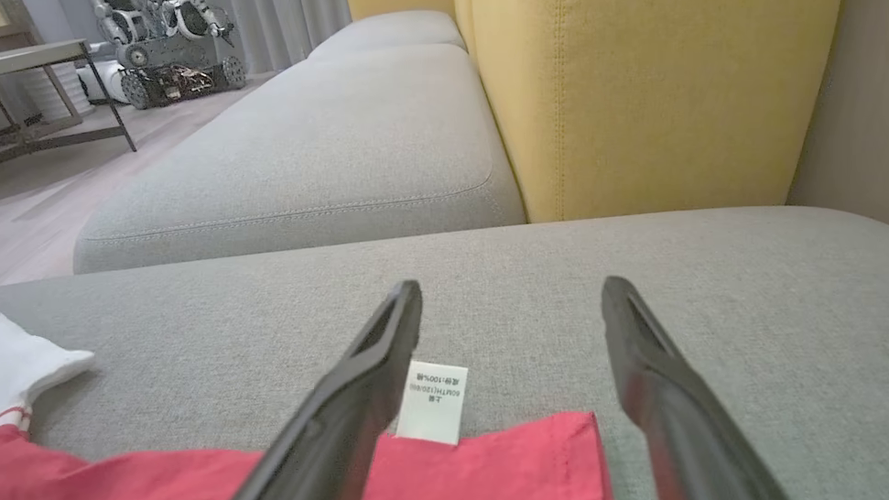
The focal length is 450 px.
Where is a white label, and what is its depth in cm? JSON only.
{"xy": [434, 402], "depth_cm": 19.2}
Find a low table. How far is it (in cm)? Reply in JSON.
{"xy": [2, 65], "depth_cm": 147.2}
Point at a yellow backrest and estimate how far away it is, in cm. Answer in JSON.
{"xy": [650, 48], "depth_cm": 41.3}
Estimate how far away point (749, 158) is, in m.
0.485
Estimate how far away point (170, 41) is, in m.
2.686
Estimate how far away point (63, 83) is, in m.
2.514
